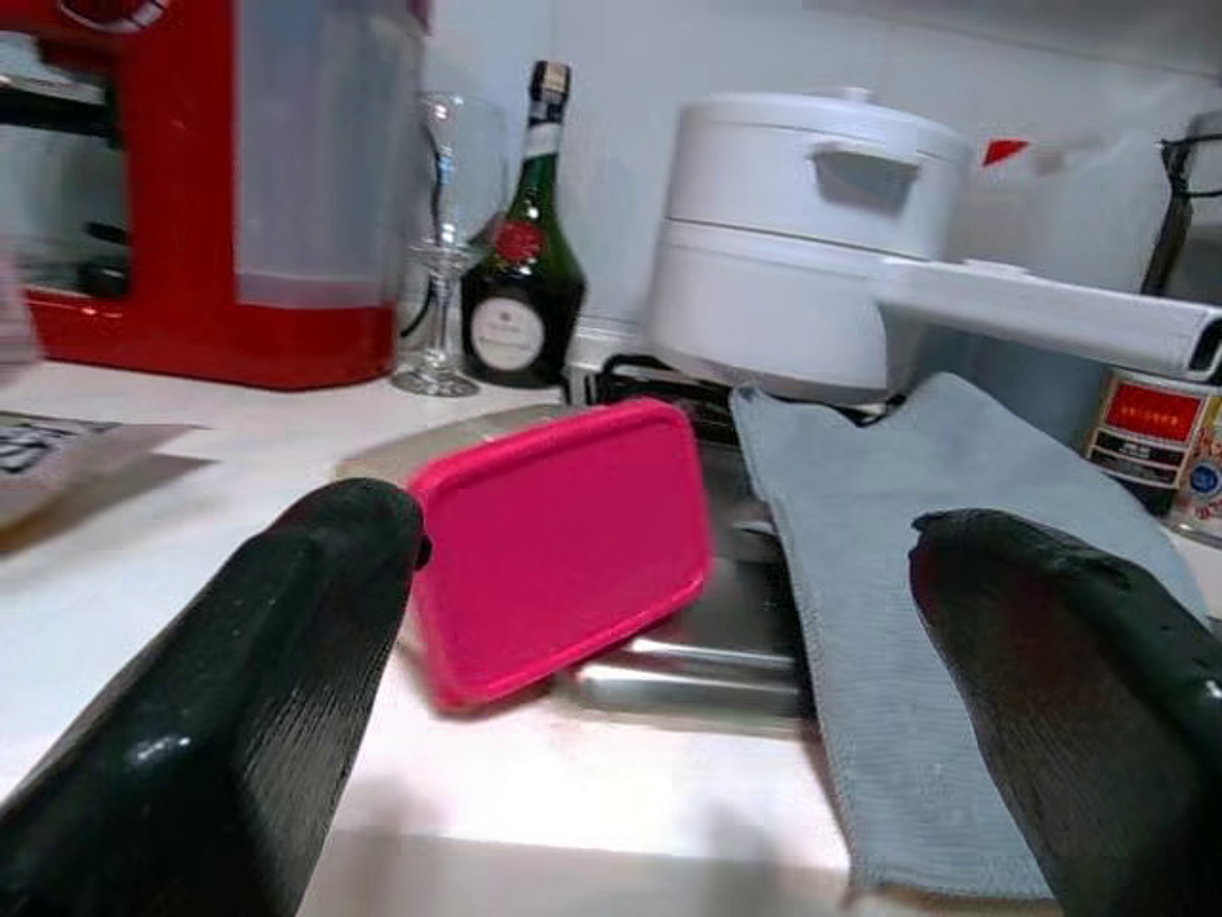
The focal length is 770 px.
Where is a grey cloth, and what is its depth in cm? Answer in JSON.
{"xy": [846, 488], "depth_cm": 29.4}
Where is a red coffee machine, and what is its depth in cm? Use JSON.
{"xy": [256, 115], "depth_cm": 45.1}
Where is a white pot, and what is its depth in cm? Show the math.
Location: (846, 170)
Edges: (678, 140), (963, 185)
Size in the image = sqrt((963 - 678)^2 + (185 - 140)^2) = 289 px
True size ≈ 17.8 cm
Depth = focal length * true size / size in the image = 770 * 17.8 / 289 = 47.4 cm
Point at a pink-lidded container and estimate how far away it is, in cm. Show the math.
Location: (566, 526)
Edges: (521, 431), (592, 653)
Size in the image = sqrt((592 - 521)^2 + (653 - 431)^2) = 233 px
True size ≈ 6.5 cm
Depth = focal length * true size / size in the image = 770 * 6.5 / 233 = 21.5 cm
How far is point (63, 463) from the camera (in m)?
0.266
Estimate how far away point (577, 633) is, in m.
0.212
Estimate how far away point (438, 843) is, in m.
0.169
